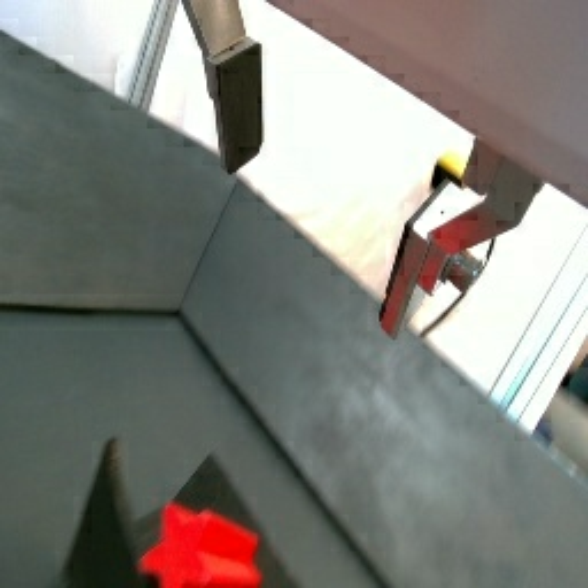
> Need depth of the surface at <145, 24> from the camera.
89.5 cm
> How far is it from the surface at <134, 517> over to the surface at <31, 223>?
24.4 cm
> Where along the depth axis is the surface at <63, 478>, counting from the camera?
25.0 cm
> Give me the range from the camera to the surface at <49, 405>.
28.6 cm
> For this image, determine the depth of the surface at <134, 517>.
25.7 cm
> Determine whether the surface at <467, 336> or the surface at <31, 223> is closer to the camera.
the surface at <31, 223>
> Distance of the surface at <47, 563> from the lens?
20.9 cm
